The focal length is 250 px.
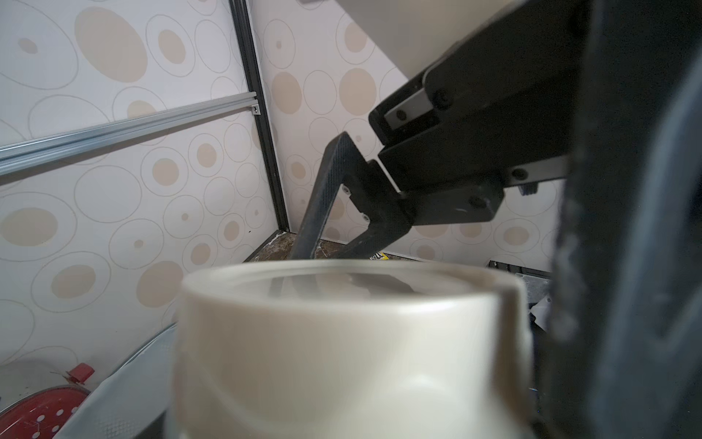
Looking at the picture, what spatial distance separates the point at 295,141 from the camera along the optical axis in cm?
79.2

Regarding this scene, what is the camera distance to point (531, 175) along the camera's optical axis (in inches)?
3.95

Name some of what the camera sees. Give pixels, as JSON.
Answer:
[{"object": "lid", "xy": [349, 342]}]

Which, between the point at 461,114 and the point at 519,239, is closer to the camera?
the point at 461,114

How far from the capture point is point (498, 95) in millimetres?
78

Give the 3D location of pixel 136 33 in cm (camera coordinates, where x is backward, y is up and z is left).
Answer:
(-47.5, 33.9, 41.2)

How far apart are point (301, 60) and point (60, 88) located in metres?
0.479

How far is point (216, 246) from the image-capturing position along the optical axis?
0.721 m

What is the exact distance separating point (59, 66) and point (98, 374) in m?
0.536

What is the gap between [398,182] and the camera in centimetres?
14.3

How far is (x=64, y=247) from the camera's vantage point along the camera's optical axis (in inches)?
16.84

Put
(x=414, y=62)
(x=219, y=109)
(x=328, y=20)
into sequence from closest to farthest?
1. (x=414, y=62)
2. (x=328, y=20)
3. (x=219, y=109)

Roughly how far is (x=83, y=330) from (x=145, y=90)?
458 mm

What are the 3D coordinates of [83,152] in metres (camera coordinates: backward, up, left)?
(-0.432, 0.112, 0.468)

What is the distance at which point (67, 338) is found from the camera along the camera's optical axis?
448mm

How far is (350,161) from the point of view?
0.128 m

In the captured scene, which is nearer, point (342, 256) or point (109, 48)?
point (342, 256)

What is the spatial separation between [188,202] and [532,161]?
71.1cm
